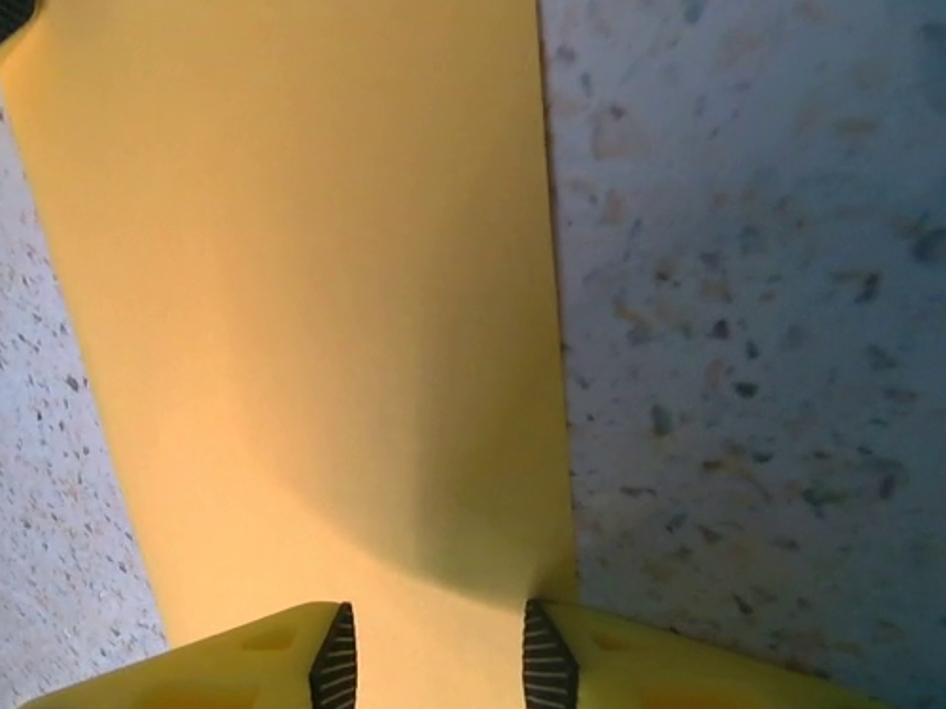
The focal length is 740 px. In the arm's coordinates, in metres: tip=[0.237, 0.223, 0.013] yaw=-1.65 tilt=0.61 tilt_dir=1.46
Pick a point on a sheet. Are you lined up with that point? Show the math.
Sheet: at (297, 242)
Where the gripper would land if lowered straight down: (467, 609)
Gap right in the picture ≈ -0.026 m
Gap up in the picture ≈ 0.046 m
Picture right, in the arm's axes = (cos(yaw), sin(yaw)) = (cos(-1.65), sin(-1.65)) = (-0.079, -0.997)
Picture up, in the arm's axes = (-sin(yaw), cos(yaw)) = (0.997, -0.079)
Move = gap right × picture right + gap up × picture up = -0.026 × (-0.079, -0.997) + 0.046 × (0.997, -0.079) = (0.048, 0.022) m
Target = tip + move = (0.237, 0.223) + (0.048, 0.022) = (0.285, 0.245) m
Length of the move = √(0.048² + 0.022²) = 0.053 m
Lined up (within 0.02 m)? 0.053 ≥ 0.02, so no
